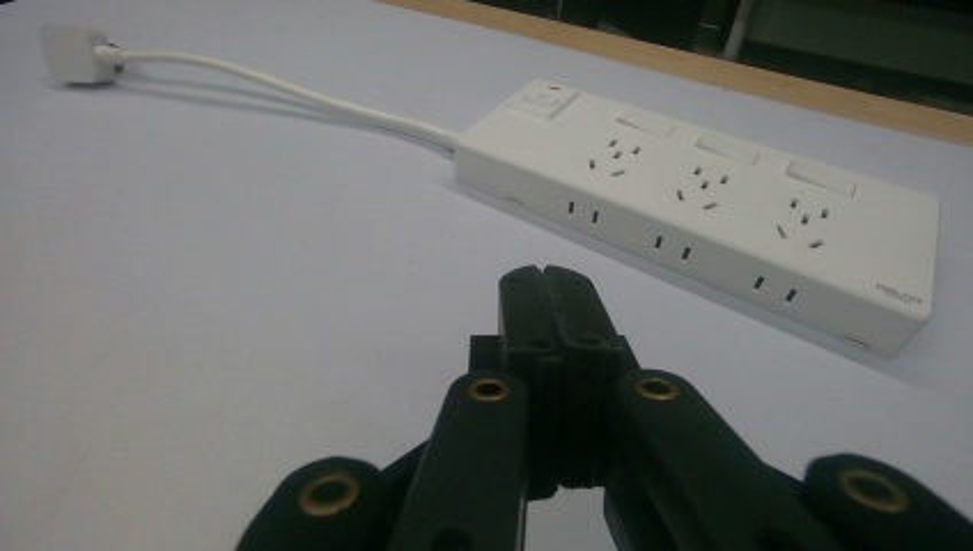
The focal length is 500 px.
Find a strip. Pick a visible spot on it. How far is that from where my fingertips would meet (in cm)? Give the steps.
Where the fingertips would meet: pixel (525, 304), depth: about 11.2 cm
Strip: pixel (701, 196), depth: about 22.2 cm
Forward = object depth - fingertip depth = 22.2 - 11.2 = 11.0 cm
Right of the fingertips: about 8.7 cm
Down from the fingertips: about -4.2 cm
Total distance = sqrt(forward^2 + right^2 + down^2) = sqrt(11.0^2 + 8.7^2 + (-4.2)^2) = 14.6 cm
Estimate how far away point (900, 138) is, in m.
0.300
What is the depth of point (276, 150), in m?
0.291
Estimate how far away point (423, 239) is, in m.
0.238
